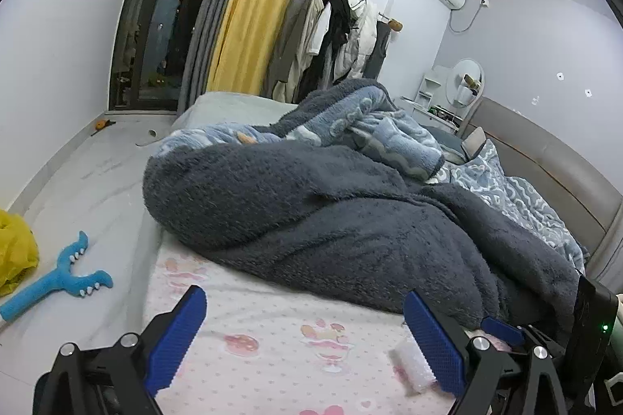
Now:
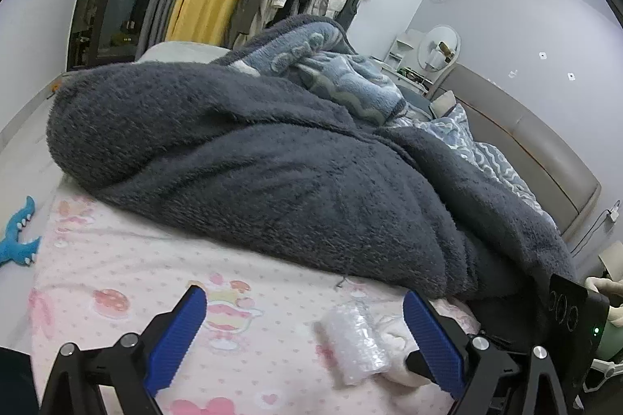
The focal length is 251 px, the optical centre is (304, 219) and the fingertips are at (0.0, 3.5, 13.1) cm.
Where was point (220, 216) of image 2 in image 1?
[323, 277]
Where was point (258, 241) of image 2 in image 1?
[348, 294]
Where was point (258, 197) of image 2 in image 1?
[351, 262]
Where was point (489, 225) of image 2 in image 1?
[516, 267]
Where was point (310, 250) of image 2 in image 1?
[387, 299]
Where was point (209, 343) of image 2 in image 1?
[323, 368]
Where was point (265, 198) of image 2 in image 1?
[357, 263]
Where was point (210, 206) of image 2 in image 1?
[316, 269]
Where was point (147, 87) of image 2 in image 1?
[260, 173]
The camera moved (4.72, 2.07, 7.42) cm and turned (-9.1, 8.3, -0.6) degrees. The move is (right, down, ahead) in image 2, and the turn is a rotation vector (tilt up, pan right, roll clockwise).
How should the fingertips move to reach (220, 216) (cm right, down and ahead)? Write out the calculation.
Match in image 1: (323, 277)
Lens distortion: small
With the camera's turn undone = (323, 277) rotated by (9.1, -8.3, 0.6) degrees = (286, 236)
Parallax in x = 286 − 220 = 66 px
Pixels from centre = 286 − 304 = -18 px
Depth = (focal length × move right − pixels from centre × move ahead) ÷ parallax = (251 × 4.72 − (-18) × 7.42) ÷ 66 = (1184.72 − (-133.56)) ÷ 66 = 1318.28 ÷ 66 = 20.0 cm
Right of the camera ≈ -7.0 cm
Down from the camera ≈ -0.3 cm
From the fingertips = (right, down, depth) − fingertips = (-7.0, -0.3, 20.0) − (0.0, 3.5, 13.1) = (-7.0, -3.8, 6.9) cm
Would closing now pinch that exact spot? no
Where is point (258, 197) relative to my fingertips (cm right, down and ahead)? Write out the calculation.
Match in image 1: (351, 262)
Lens distortion: small
With the camera's turn undone = (351, 262) rotated by (9.1, -8.3, 0.6) degrees = (313, 222)
Parallax in x = 313 − 258 = 55 px
Pixels from centre = 313 − 304 = 9 px
Depth = (focal length × move right − pixels from centre × move ahead) ÷ parallax = (251 × 4.72 − 9 × 7.42) ÷ 55 = (1184.72 − 66.78) ÷ 55 = 1117.94 ÷ 55 = 20.3 cm
Right of the camera = (x − centre x) × depth ÷ focal length = (258 − 304) × 20.3 ÷ 251 = -3.7 cm
Down from the camera = (y − centre y) × depth ÷ focal length = (197 − 219) × 20.3 ÷ 251 = -1.8 cm
From the fingertips = (right, down, depth) − fingertips = (-3.7, -1.8, 20.3) − (0.0, 3.5, 13.1) = (-3.7, -5.3, 7.2) cm
Would closing now pinch that exact spot? no
